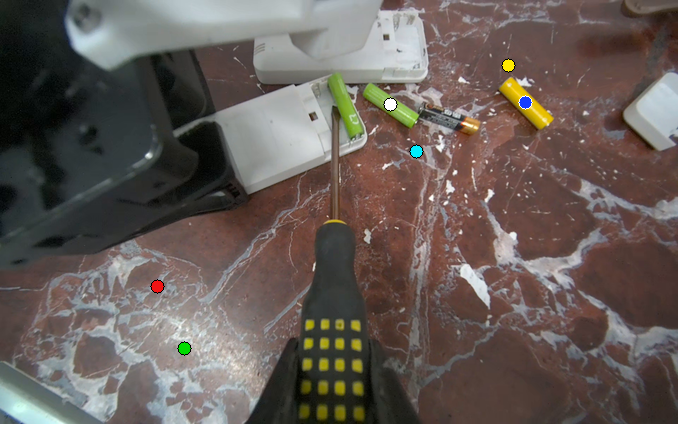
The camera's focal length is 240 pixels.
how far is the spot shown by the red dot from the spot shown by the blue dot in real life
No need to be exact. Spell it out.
Twenty-eight centimetres.
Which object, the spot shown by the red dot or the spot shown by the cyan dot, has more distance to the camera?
The spot shown by the cyan dot.
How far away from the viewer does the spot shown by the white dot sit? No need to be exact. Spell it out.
Seventeen centimetres.
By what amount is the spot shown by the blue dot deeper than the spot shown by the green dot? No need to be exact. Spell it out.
Four centimetres.
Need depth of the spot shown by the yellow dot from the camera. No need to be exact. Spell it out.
Twenty centimetres.
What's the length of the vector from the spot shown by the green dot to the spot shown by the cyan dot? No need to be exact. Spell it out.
Nineteen centimetres.
